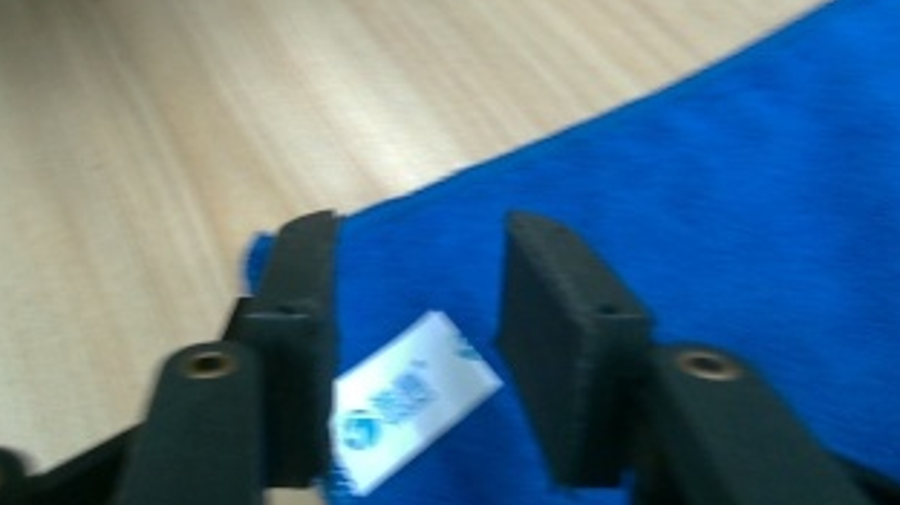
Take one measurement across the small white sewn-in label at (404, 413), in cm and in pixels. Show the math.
True span ~ 2.1 cm
Endpoints: (363, 362), (429, 443)
Span in pixels = sqrt((429 - 363)**2 + (443 - 362)**2) = 104 px
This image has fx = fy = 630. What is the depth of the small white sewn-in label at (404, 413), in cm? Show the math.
Distance = focal length * true span / span in pixels = 630 * 2.1 / 104 = 12.7 cm
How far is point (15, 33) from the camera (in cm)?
18.9
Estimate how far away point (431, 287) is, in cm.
14.4
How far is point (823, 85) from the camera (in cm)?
17.1
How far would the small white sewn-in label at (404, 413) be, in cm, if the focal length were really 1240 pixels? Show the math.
Distance = focal length * true span / span in pixels = 1240 * 2.1 / 104 = 25.0 cm
